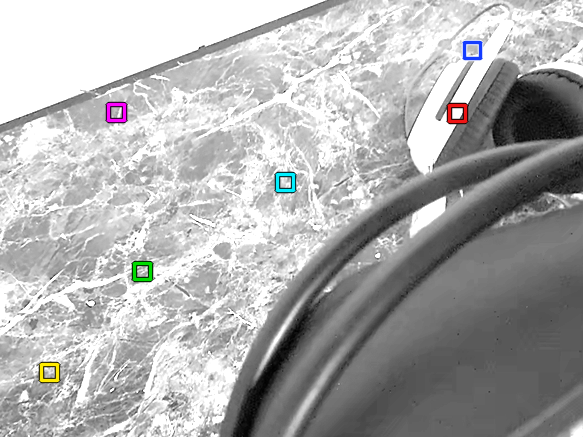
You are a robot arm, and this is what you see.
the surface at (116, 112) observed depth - 18.4 inches
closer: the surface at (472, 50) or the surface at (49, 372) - the surface at (49, 372)
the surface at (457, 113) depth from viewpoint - 14.4 inches
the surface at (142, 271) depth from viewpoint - 15.0 inches
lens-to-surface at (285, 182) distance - 17.0 inches
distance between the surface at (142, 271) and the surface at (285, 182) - 6.0 inches
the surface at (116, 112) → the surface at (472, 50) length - 15.2 inches
